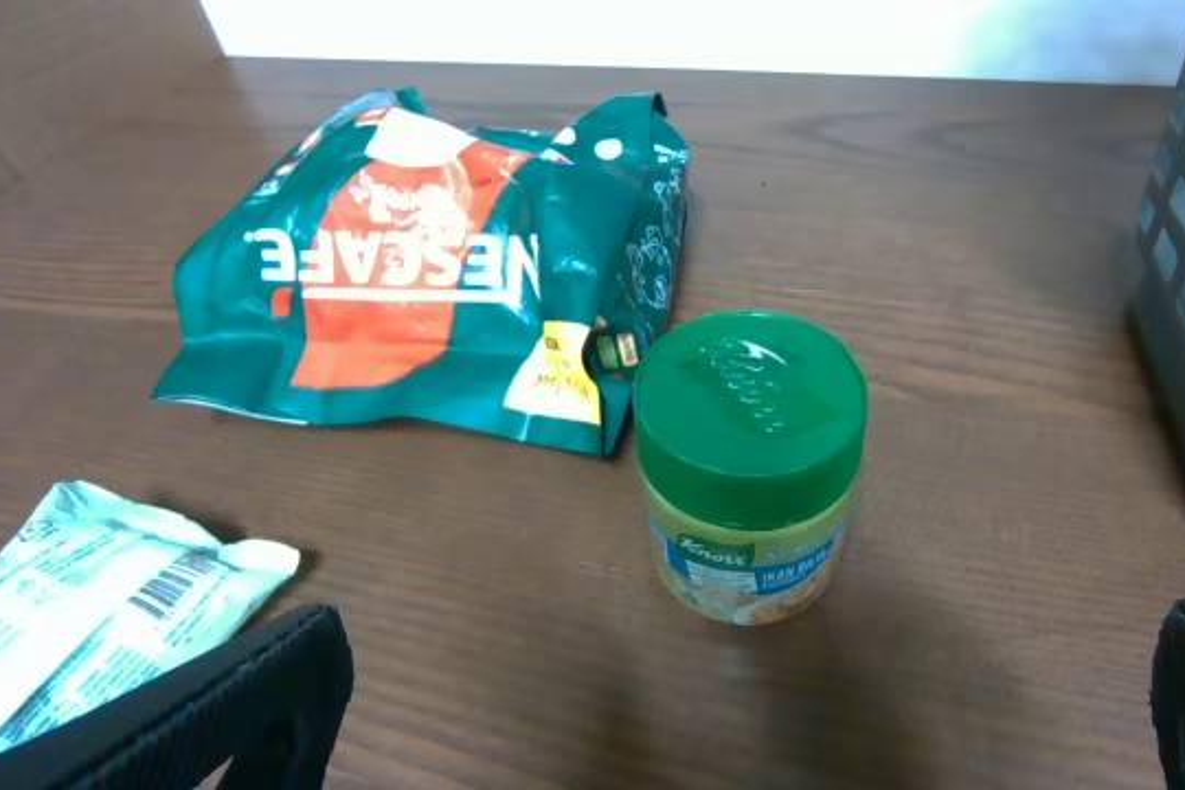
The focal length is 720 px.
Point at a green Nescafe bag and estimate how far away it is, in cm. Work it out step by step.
Position in the image: (429, 281)
Opposite edges: (208, 231), (675, 279)
Size in the image = √((675 − 208)² + (279 − 231)²) = 469 px
Physical size ≈ 20.0 cm
Depth = focal length × physical size / size in the image = 720 × 20.0 / 469 = 30.7 cm
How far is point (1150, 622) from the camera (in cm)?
23.4
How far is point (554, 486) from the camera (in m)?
0.281
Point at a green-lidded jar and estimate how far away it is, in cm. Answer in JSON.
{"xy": [751, 380], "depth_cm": 20.0}
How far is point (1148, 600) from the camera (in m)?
0.239
